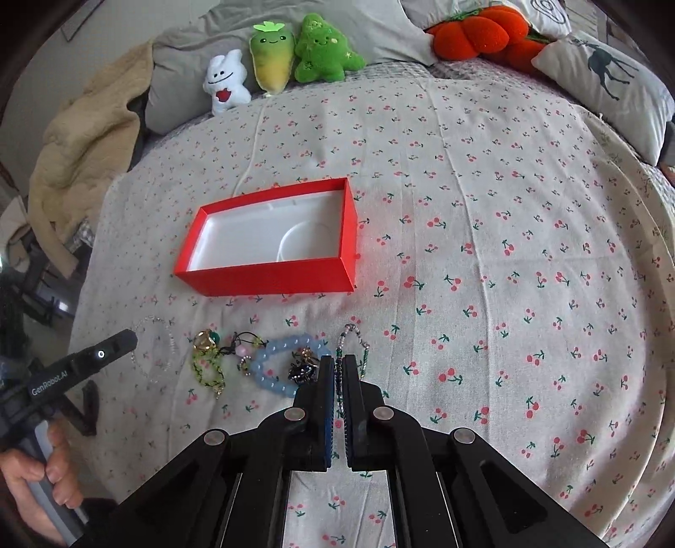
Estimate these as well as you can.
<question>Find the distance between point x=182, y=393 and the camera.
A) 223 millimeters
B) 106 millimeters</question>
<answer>A)</answer>
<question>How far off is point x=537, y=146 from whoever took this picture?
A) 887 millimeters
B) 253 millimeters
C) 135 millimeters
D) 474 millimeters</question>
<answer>B)</answer>
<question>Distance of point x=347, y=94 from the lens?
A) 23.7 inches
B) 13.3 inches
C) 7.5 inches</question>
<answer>B)</answer>
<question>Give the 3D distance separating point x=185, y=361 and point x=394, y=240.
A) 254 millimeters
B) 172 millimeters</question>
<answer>A)</answer>
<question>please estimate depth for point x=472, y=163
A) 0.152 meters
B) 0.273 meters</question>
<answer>B)</answer>
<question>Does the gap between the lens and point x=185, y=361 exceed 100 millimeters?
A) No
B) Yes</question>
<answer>B)</answer>
